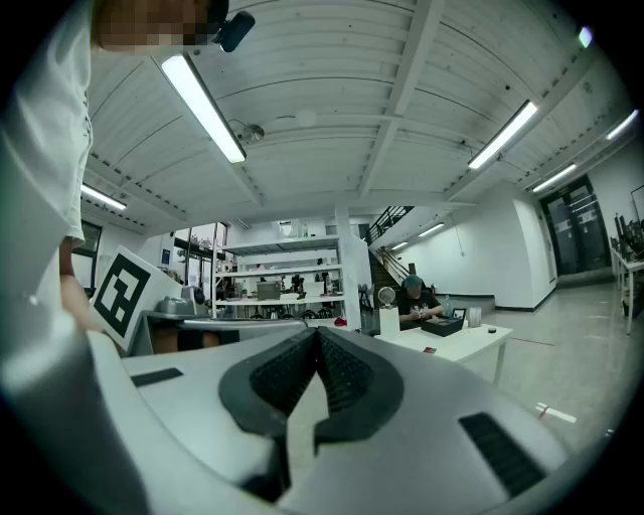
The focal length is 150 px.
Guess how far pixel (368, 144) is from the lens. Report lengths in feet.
5.5 feet
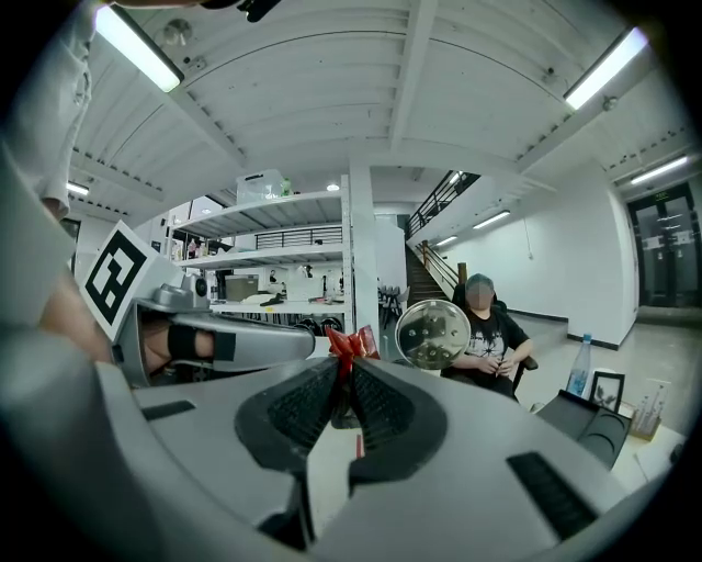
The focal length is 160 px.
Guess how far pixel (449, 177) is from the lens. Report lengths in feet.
12.0 feet
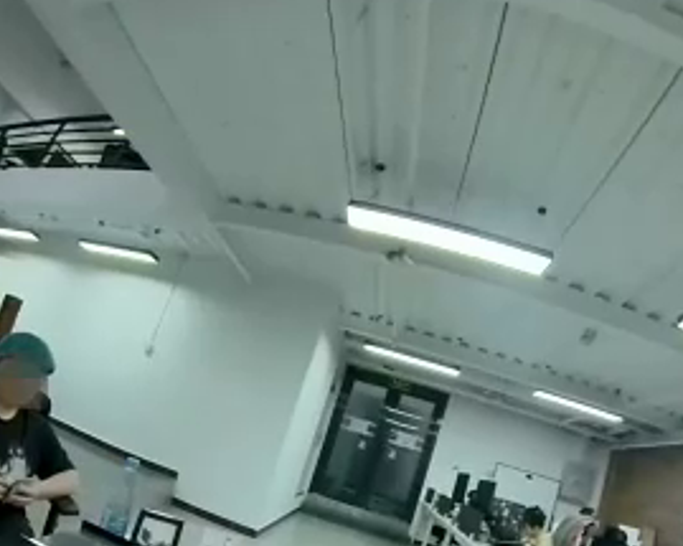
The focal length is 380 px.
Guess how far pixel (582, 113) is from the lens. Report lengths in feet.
5.5 feet
